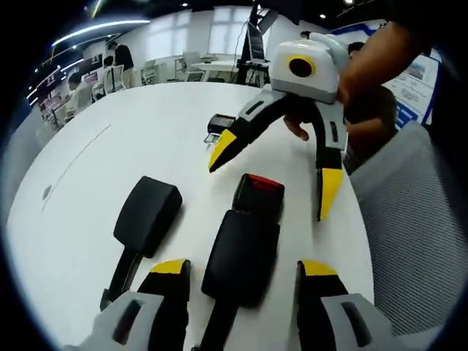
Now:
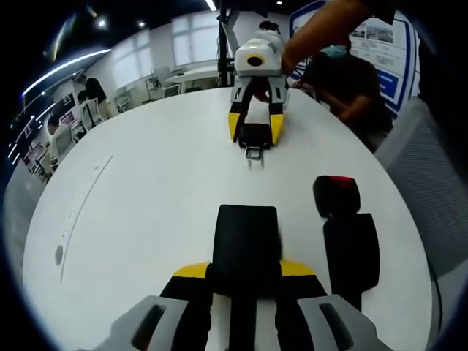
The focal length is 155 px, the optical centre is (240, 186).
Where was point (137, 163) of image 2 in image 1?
[125, 132]
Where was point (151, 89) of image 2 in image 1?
[178, 69]
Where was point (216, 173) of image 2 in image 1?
[171, 153]
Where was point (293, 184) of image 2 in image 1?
[227, 177]
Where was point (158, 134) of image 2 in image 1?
[151, 113]
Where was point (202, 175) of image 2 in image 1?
[161, 152]
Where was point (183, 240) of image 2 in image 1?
[124, 195]
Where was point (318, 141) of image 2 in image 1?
[285, 147]
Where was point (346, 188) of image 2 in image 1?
[269, 191]
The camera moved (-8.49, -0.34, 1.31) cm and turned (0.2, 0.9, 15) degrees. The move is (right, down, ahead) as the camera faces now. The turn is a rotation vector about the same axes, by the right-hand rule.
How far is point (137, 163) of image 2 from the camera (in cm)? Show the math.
Match in image 1: (125, 132)
Lens distortion: too large to triangulate
Estimated depth ≈ 23.0 cm
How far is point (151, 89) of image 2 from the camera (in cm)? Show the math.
Match in image 1: (178, 69)
Lens distortion: too large to triangulate
Estimated depth ≈ 302.4 cm
